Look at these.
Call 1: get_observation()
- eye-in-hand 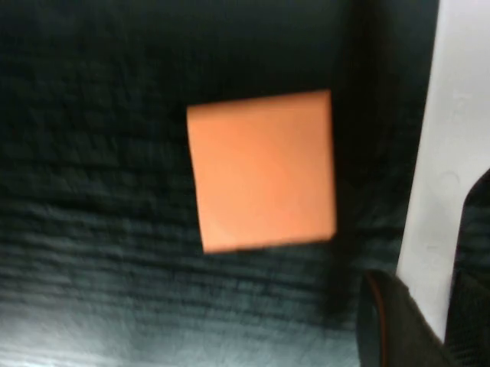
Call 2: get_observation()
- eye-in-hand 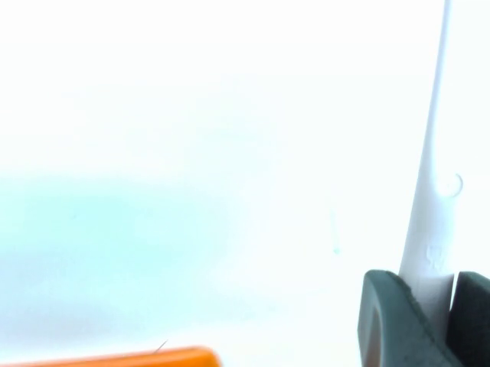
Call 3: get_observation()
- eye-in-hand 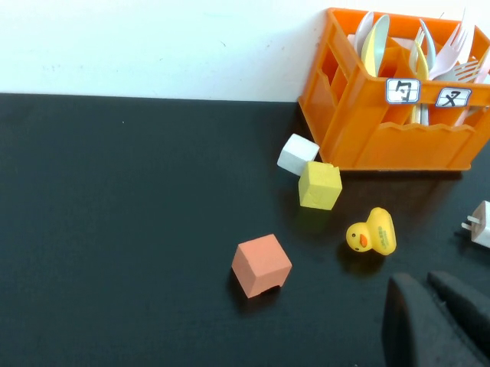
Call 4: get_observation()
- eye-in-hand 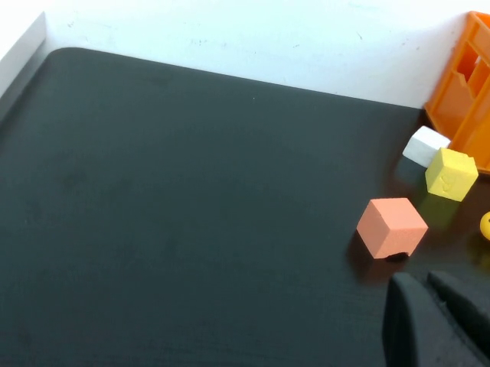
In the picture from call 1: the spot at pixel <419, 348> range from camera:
3.1 inches
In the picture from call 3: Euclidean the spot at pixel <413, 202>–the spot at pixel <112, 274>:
14.5 inches
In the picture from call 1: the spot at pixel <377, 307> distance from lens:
3.7 inches
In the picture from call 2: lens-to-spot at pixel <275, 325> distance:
14.7 inches
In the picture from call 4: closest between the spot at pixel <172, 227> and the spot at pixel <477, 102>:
The spot at pixel <172, 227>
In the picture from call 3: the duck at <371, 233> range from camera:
18.9 inches
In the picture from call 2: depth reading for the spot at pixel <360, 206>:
13.3 inches
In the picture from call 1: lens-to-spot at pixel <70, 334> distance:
6.7 inches
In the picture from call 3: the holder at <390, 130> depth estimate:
21.2 inches
